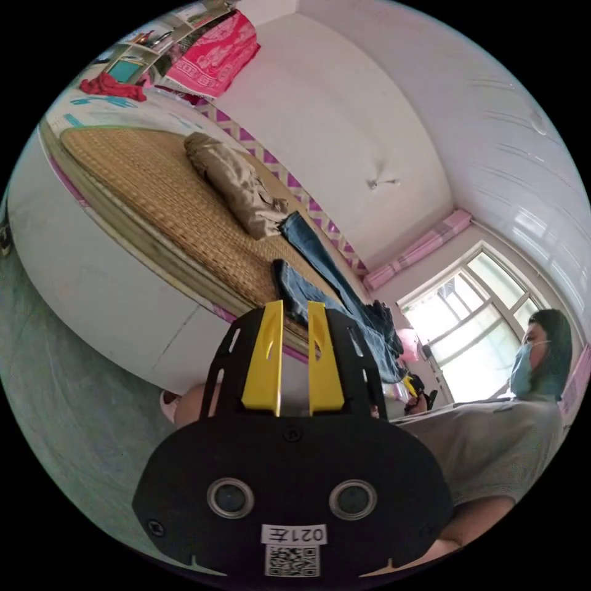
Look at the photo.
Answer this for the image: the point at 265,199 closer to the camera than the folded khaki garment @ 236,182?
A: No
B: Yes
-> A: No
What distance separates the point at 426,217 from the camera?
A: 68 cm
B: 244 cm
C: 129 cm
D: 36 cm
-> B: 244 cm
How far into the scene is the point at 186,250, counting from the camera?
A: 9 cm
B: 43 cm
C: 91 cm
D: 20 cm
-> D: 20 cm
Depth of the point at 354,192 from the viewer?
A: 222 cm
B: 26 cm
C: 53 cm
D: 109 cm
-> A: 222 cm
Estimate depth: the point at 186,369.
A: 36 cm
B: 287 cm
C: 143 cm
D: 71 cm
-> A: 36 cm
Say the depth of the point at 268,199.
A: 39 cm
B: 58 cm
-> B: 58 cm
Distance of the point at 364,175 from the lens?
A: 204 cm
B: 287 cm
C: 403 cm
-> A: 204 cm
